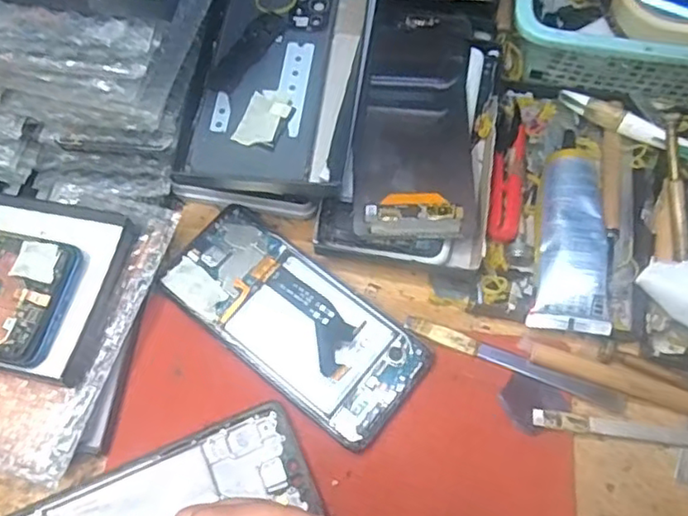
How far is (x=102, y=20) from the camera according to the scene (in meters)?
0.30

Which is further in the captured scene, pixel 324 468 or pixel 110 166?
pixel 110 166

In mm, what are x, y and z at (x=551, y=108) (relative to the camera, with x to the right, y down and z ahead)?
(141, -101, 434)

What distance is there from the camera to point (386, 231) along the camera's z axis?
372mm

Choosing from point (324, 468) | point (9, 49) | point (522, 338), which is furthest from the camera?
point (522, 338)

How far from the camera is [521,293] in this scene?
0.39 m

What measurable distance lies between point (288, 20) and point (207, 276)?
0.557 feet

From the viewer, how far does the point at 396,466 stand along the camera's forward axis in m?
0.34

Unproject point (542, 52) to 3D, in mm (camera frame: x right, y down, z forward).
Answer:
(130, -135, 419)

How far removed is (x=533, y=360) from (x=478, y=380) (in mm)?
35

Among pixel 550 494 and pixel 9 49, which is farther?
pixel 550 494

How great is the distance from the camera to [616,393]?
365 mm

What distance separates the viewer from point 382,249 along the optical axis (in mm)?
374

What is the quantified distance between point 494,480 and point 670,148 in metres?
0.23

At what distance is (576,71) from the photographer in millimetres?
422

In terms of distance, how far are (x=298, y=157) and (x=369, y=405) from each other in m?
0.15

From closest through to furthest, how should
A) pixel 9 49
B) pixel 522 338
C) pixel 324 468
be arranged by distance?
pixel 9 49 < pixel 324 468 < pixel 522 338

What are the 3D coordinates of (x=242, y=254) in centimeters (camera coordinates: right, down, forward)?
(-6.4, -0.2, 39.1)

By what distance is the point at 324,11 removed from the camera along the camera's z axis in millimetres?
400

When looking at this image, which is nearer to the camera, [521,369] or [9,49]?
[9,49]

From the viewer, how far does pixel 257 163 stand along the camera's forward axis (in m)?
0.36

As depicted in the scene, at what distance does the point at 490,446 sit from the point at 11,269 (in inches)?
11.39

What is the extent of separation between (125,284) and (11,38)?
144mm
